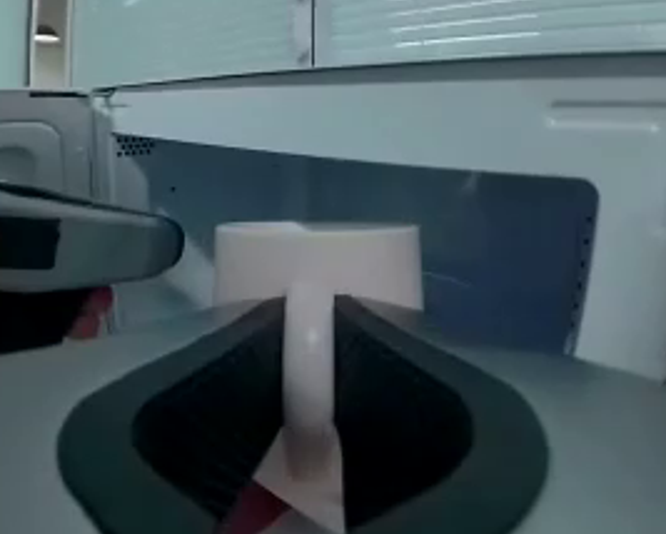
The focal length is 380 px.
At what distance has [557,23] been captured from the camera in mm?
312

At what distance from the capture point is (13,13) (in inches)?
60.24

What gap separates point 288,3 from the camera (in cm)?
47.9

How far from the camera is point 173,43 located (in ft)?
2.265

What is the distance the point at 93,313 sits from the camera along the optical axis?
0.165 m

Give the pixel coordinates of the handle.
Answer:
(308, 348)

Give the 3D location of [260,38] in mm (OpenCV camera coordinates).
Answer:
(-124, -372, 538)

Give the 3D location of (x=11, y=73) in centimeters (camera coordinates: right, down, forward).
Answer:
(-206.0, -102.7, 170.1)

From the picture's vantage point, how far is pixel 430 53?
1.315 feet

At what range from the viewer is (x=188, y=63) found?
2.218 ft

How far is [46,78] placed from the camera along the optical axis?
186.6 centimetres
